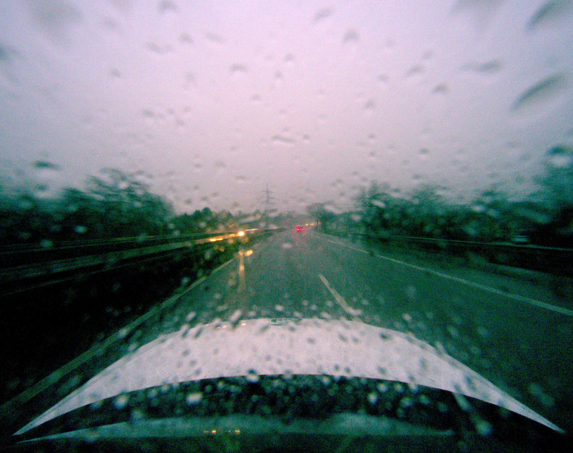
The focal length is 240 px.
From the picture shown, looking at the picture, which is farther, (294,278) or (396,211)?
(396,211)

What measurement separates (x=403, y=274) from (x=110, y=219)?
3345cm

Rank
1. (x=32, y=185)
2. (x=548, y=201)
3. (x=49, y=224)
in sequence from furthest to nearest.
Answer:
(x=32, y=185), (x=49, y=224), (x=548, y=201)

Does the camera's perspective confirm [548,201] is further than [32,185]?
No

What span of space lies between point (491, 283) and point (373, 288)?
321 centimetres

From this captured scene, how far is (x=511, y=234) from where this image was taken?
5423cm

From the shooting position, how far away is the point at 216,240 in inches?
559

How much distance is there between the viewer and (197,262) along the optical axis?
10.6 metres

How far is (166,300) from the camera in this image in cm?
514

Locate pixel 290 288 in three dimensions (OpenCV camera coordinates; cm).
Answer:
(10, 156, 624)

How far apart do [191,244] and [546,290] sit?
1104 centimetres

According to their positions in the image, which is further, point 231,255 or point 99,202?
point 99,202

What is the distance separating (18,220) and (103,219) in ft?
31.8

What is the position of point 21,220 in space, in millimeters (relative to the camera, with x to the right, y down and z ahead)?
(-21272, -495, 18969)

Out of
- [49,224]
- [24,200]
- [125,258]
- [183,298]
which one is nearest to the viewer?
[183,298]

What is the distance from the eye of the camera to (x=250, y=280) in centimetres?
704

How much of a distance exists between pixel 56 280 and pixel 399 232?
31.6m

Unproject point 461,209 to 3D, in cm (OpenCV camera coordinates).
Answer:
(1516, -146, 2176)

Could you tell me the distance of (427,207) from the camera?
1072 inches

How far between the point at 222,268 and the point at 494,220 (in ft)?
220

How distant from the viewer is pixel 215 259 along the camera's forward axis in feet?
37.1

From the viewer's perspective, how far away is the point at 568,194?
11.5 m

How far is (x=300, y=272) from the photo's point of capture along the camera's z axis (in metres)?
8.23
